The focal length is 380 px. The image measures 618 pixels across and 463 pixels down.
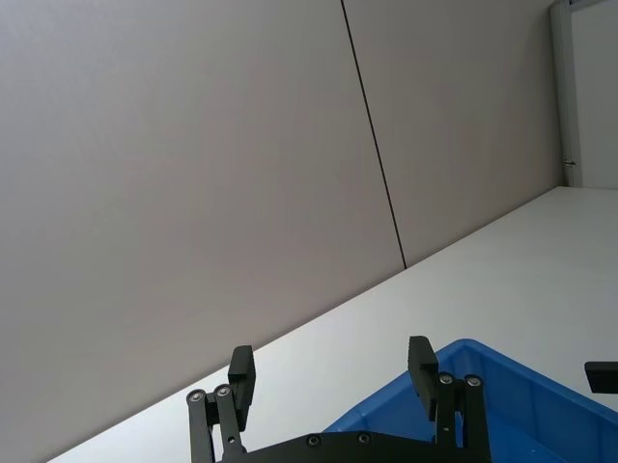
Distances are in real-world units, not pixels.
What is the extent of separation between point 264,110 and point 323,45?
12.9 cm

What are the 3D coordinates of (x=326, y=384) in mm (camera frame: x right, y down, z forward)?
(19, 182, 434)

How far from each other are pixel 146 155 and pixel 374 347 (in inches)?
14.21

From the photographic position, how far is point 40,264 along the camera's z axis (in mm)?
410

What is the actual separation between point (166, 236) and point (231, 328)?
15.5 centimetres

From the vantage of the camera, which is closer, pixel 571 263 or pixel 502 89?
pixel 571 263

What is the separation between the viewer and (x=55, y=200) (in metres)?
0.411

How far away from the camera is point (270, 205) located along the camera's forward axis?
524 mm

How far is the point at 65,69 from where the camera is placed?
400mm

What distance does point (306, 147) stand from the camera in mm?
537

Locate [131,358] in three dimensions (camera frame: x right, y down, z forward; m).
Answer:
(-0.220, 0.163, 0.466)

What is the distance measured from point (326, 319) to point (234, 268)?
16.0cm

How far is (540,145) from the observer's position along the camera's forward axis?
759mm

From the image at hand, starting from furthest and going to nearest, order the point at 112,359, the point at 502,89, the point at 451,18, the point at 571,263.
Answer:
1. the point at 502,89
2. the point at 451,18
3. the point at 571,263
4. the point at 112,359

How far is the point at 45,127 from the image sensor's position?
0.400 metres

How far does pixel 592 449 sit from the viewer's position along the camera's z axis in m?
0.256

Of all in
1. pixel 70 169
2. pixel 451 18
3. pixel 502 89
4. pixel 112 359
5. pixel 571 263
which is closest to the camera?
pixel 70 169

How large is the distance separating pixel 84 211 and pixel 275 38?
1.045 feet

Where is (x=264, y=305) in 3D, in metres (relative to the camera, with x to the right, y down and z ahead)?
(-0.066, 0.113, 0.540)

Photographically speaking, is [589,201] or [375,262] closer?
[375,262]

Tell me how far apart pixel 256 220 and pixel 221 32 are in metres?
0.240

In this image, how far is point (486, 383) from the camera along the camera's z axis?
0.330 m
